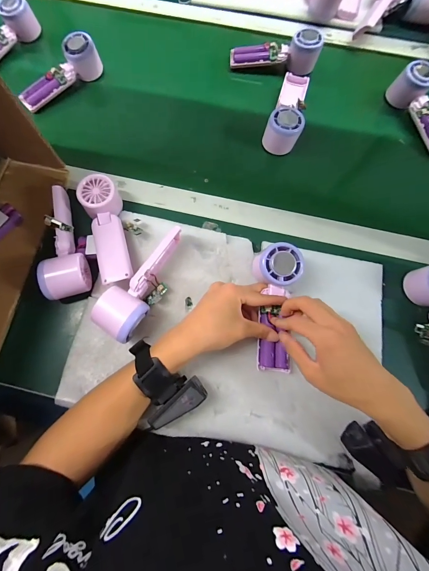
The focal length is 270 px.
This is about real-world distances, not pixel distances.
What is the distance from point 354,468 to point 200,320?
26.2cm

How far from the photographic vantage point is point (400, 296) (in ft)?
1.426

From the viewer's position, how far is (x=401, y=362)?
411 mm

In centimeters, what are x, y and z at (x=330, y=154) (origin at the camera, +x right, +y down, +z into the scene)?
(27.6, -32.6, 66.0)

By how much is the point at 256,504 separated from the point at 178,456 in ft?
0.325

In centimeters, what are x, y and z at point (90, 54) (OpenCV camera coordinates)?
(-22.5, -41.9, 42.7)

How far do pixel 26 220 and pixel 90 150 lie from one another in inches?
9.32

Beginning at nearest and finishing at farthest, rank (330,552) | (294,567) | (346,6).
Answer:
(294,567) → (330,552) → (346,6)

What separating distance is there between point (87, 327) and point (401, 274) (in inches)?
18.28

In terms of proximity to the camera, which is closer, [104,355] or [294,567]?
[294,567]

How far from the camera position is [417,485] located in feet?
1.135

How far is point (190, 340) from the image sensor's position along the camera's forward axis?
319mm

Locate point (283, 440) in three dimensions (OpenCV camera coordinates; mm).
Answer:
(79, 181, 363)

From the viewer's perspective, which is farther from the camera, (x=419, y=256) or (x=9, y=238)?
(x=419, y=256)

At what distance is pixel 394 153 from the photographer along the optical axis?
53.9 cm

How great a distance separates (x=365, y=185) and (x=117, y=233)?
1.811ft

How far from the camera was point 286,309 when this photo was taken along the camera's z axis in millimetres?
353

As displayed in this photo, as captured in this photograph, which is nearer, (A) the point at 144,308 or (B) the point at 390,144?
(A) the point at 144,308

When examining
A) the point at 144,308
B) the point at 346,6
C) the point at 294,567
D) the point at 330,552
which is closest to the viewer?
the point at 294,567

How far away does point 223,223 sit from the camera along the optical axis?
1.413 ft

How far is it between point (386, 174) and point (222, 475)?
0.600m

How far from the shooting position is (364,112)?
566 mm

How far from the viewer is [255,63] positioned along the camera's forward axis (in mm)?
486
